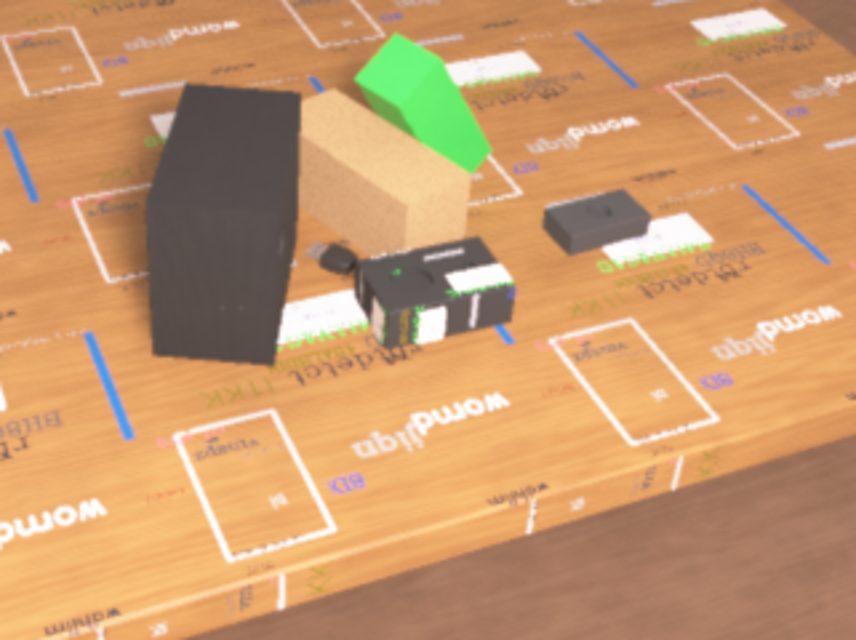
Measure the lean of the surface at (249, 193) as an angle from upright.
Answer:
~90°
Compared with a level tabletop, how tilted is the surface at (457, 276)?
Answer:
~1°
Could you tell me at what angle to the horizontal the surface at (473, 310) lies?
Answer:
~89°
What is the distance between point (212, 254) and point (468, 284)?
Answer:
~6.4 inches
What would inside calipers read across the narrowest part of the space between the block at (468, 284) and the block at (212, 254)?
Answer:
~1.6 inches
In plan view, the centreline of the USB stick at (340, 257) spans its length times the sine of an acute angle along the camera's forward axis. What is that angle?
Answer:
~27°
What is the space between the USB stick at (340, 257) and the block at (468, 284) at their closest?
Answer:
~0.8 inches
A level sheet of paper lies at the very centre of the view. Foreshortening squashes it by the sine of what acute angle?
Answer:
~40°
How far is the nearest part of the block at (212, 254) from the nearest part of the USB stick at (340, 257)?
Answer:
~0.3 inches
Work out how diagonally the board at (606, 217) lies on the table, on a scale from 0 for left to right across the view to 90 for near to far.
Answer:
~28°
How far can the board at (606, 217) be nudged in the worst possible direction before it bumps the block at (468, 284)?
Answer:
~2.6 inches
